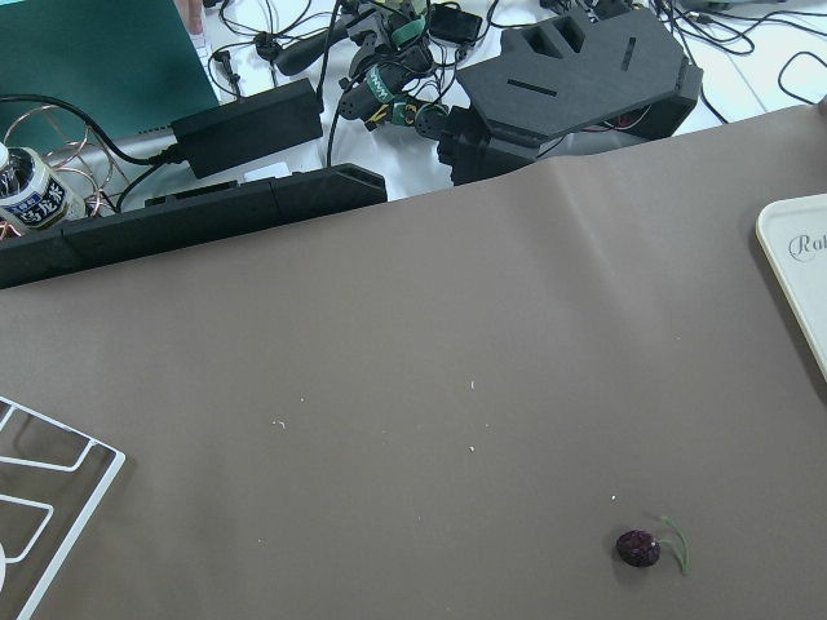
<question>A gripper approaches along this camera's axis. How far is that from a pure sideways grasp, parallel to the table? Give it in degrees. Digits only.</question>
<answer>66</answer>
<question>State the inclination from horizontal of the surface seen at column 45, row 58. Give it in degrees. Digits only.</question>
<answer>84</answer>
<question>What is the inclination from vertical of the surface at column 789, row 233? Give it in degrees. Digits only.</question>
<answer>90</answer>
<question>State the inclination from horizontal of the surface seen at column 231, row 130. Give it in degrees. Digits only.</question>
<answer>83</answer>
